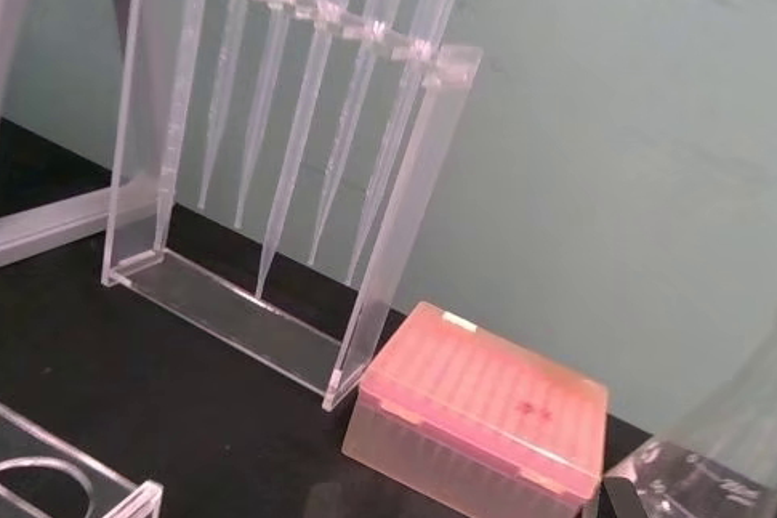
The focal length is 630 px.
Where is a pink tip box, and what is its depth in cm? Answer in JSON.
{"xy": [473, 419], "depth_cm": 28.6}
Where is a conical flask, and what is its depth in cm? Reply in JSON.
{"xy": [710, 478], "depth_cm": 27.0}
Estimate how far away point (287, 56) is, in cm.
70.0
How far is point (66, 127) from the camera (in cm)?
84.1
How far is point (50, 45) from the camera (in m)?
0.796
